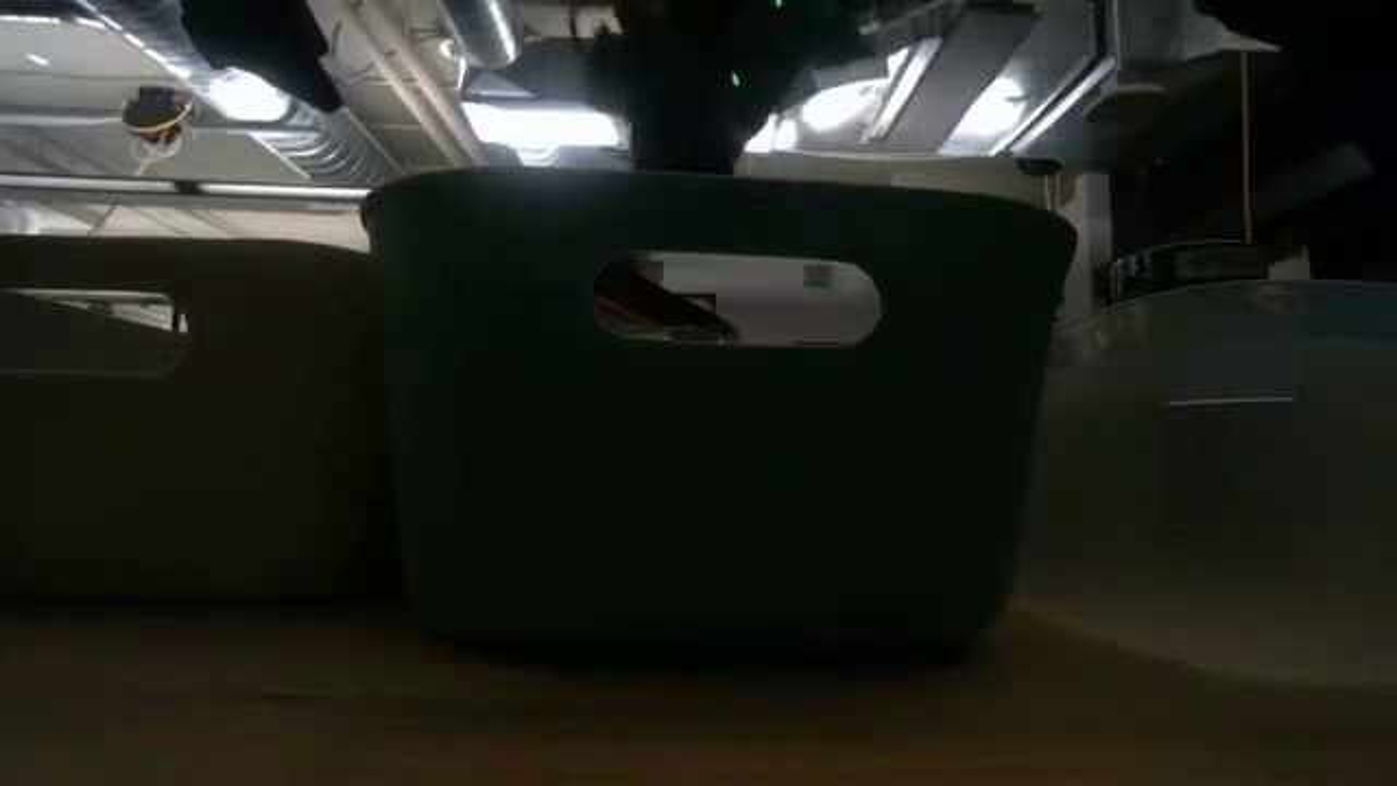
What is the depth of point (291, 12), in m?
0.33
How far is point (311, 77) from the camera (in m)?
0.38
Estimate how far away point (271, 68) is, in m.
0.38
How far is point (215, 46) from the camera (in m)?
0.38
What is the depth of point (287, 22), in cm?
32.8
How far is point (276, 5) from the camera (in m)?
0.33
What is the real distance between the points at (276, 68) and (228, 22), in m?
0.03
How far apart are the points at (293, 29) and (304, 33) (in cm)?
0.5
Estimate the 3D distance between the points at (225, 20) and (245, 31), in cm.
1.1
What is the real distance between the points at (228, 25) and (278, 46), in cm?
2.6
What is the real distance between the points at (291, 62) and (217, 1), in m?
0.05
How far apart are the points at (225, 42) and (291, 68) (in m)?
0.03
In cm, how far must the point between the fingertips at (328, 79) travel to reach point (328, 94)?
2.5
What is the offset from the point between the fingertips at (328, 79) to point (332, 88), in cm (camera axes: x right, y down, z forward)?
-1.0, -0.5, 2.3
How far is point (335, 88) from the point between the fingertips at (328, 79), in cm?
2.6
